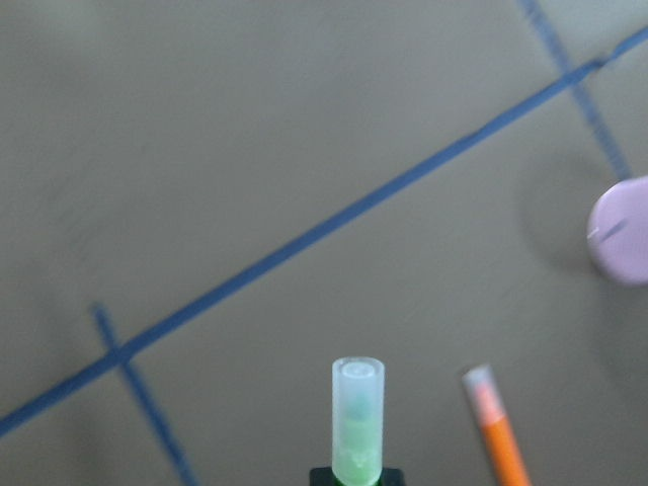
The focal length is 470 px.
<question>Point <54, 467> is how far from the camera, in cm?</question>
<answer>29.1 cm</answer>
<question>Estimate the distance from the camera to point <308, 291>. Report lengths in cm.</question>
<answer>33.4 cm</answer>
<question>How far is point <30, 300> from me, looking through this camera, in cm?</question>
<answer>29.9 cm</answer>
